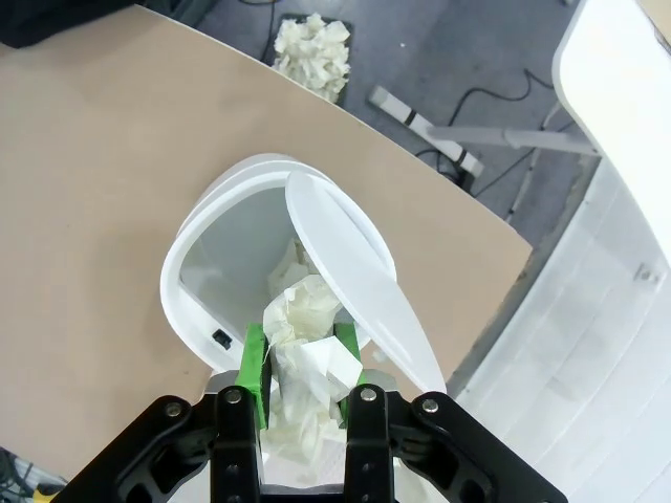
1. Tell me how far into the scene pixel x=489, y=332 sits, measured from the camera. Tell me briefly.
Maybe 61.2 inches.
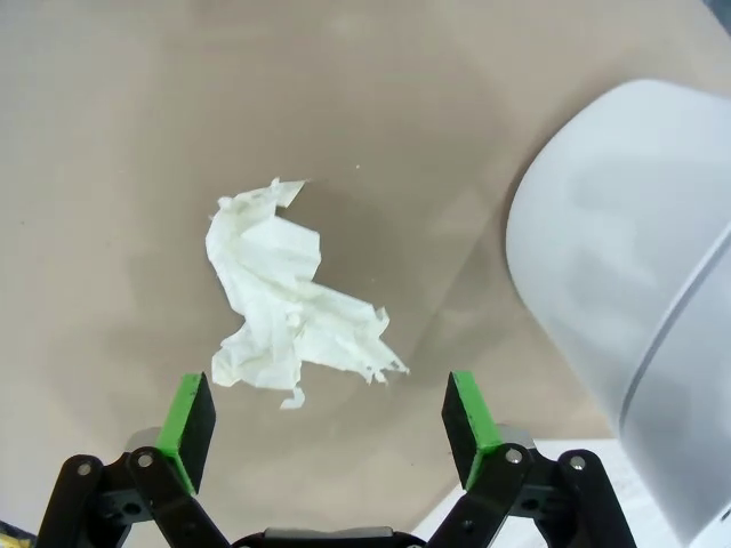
2. Tell me how far into the scene the wad located at x=291, y=303 sits, measured from the camera. Tell me briefly.
Maybe 6.3 inches.
